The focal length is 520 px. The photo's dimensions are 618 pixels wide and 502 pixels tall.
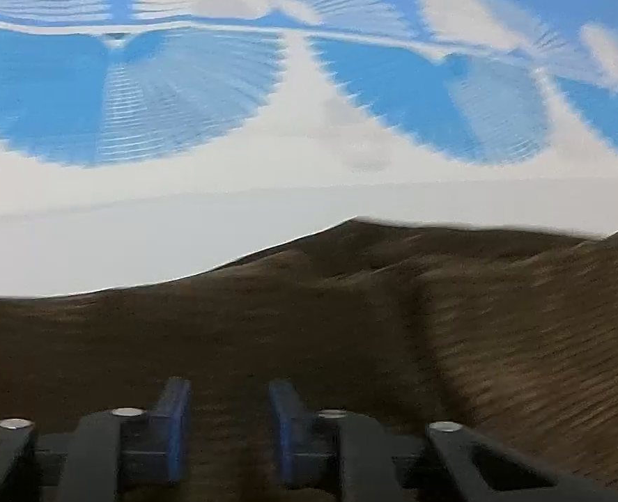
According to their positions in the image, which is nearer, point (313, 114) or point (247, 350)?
point (247, 350)

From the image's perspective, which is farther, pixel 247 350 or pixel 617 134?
pixel 617 134

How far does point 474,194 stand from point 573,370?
0.554 feet

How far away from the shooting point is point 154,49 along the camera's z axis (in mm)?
380

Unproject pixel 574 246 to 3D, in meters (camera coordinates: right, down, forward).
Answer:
(0.189, -0.004, 0.332)

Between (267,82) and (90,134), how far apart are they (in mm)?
145

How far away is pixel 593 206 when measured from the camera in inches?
17.11

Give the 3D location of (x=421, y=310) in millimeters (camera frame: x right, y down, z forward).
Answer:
(56, 29, 249)

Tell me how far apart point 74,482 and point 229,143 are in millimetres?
299

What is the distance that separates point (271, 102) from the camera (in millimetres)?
380

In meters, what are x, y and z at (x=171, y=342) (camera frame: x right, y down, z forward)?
(-0.062, 0.042, 0.229)

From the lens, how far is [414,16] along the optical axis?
518 mm

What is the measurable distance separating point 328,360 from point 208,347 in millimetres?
55

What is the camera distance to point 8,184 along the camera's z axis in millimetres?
279

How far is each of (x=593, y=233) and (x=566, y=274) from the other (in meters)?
0.147

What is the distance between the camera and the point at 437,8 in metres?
0.546

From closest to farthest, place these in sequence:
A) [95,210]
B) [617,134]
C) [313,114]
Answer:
[95,210] → [313,114] → [617,134]

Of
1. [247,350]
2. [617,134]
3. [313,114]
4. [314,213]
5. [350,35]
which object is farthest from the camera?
[617,134]

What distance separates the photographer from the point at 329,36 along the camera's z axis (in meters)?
0.450

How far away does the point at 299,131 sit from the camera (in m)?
0.371

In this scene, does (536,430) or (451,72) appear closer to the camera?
(536,430)

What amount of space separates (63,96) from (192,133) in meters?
0.100

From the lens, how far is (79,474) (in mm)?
71
